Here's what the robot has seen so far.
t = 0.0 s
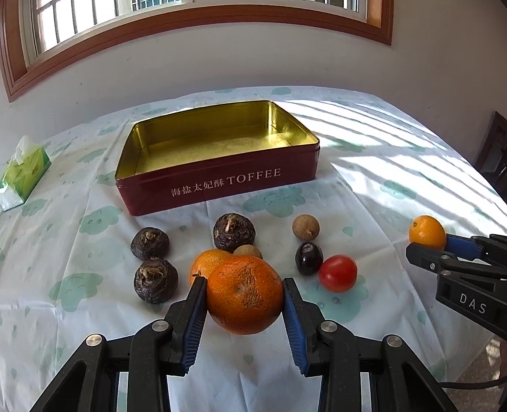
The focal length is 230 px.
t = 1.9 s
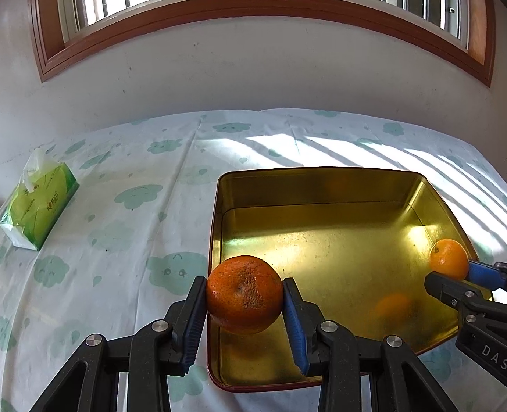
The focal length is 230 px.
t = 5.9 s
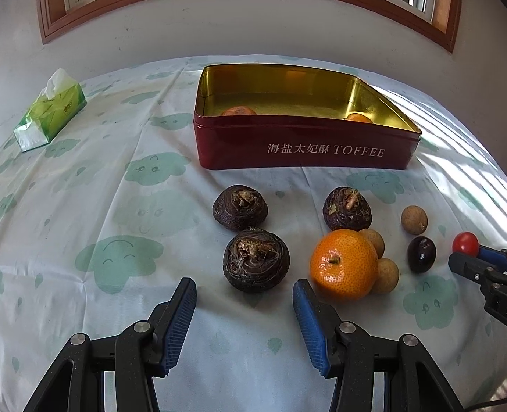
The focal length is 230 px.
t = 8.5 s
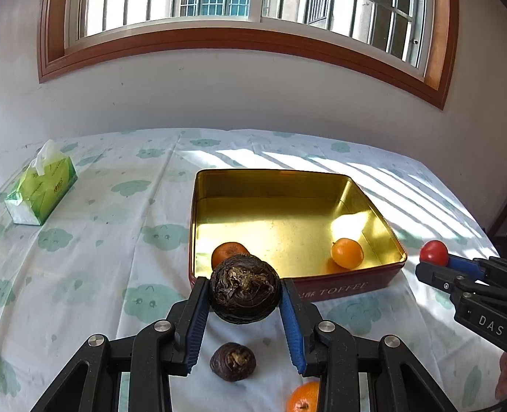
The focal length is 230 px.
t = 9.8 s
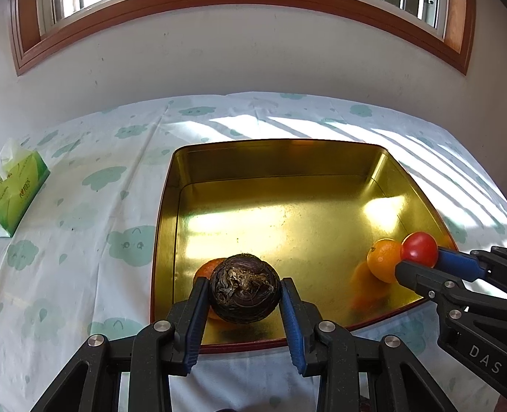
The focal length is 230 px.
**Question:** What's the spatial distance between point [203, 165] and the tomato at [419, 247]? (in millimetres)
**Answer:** about 203 mm

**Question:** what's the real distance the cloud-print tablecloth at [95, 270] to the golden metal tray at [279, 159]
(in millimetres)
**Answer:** about 212 mm

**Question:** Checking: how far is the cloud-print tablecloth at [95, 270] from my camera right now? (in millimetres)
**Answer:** about 161 mm

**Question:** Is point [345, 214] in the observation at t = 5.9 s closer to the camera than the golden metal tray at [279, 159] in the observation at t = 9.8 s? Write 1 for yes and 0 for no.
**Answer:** 1

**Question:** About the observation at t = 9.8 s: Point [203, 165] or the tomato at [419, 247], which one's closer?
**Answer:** the tomato at [419, 247]

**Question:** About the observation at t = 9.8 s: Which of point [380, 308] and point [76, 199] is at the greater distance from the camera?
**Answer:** point [76, 199]

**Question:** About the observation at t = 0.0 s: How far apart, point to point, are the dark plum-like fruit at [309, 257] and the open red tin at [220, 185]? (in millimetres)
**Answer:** about 123 mm

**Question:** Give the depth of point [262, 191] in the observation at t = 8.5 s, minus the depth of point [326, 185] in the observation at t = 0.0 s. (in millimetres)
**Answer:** 68 mm

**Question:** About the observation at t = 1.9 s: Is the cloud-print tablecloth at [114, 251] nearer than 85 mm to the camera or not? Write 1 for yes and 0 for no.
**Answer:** 0

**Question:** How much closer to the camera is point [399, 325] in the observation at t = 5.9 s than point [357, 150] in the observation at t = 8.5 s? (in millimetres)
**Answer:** 454 mm

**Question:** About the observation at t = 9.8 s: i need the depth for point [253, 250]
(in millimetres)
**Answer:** about 187 mm

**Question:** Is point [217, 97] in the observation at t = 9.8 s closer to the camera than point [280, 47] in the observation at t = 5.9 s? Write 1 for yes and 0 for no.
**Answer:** 1

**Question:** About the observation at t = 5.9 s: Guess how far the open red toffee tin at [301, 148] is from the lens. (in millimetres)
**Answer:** about 188 mm

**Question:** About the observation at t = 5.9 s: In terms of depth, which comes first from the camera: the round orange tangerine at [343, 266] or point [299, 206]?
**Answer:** the round orange tangerine at [343, 266]

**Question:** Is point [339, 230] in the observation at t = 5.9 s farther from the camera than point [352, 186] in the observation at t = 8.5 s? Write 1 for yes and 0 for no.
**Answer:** 0

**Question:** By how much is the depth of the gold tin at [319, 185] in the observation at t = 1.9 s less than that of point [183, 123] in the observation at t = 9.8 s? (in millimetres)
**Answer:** 123 mm

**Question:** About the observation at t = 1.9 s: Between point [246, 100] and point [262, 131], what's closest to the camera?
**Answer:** point [262, 131]

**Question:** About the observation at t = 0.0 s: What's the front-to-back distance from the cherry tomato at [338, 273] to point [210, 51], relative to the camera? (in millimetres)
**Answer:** about 440 mm

